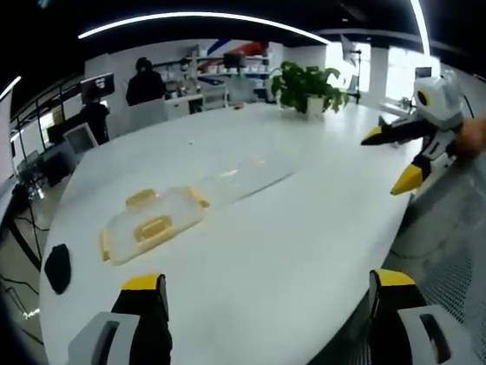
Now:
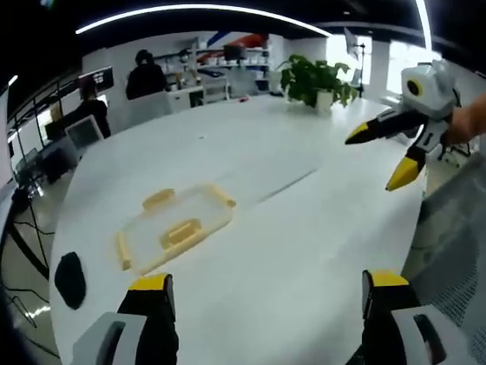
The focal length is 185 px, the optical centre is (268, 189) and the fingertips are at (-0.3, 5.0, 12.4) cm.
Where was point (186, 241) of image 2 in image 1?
[157, 236]
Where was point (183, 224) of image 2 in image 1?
[155, 220]
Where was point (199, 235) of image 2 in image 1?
[170, 232]
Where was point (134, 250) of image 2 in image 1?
[113, 242]
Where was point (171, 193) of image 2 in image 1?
[151, 193]
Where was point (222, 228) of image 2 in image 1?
[194, 226]
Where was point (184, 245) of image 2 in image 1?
[156, 240]
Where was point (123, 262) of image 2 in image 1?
[103, 253]
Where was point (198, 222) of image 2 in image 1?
[169, 219]
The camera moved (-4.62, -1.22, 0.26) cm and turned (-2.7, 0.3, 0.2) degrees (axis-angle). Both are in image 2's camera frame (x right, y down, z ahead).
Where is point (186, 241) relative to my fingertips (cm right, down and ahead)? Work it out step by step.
Same point in image 1: (157, 236)
Lens distortion: too large to triangulate
Depth by eye ≈ 21.0 cm
Right of the camera ≈ -10.4 cm
Down from the camera ≈ 6.5 cm
Offset = (right, down, depth) - fingertips = (-10.4, 6.5, 21.0) - (-0.3, 5.0, 12.4) = (-10.1, 1.5, 8.6) cm
Would the fingertips close on that exact spot? no
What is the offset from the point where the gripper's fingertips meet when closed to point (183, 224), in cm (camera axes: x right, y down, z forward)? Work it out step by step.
Same point in image 1: (155, 220)
Lens distortion: too large to triangulate
Depth by eye ≈ 20.7 cm
Right of the camera ≈ -10.4 cm
Down from the camera ≈ 4.3 cm
Offset = (right, down, depth) - fingertips = (-10.4, 4.3, 20.7) - (-0.3, 5.0, 12.4) = (-10.1, -0.7, 8.3) cm
Would the fingertips close on that exact spot? no
